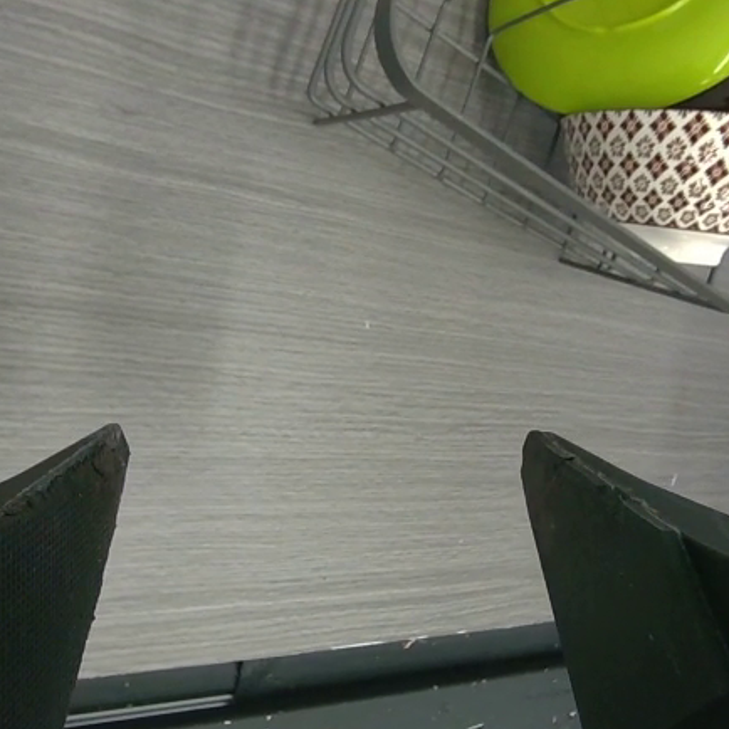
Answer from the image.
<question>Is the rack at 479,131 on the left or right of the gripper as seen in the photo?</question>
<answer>Right.</answer>
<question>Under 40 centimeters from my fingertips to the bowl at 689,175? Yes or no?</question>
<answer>Yes.</answer>
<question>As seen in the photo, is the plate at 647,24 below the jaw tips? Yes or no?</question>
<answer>No.</answer>
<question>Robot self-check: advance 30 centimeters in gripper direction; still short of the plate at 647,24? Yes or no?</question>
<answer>No.</answer>
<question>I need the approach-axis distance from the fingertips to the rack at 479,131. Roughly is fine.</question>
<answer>11 centimeters.</answer>
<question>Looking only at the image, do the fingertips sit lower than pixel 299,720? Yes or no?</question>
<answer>No.</answer>
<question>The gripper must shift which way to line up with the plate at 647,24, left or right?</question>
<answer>Right.</answer>
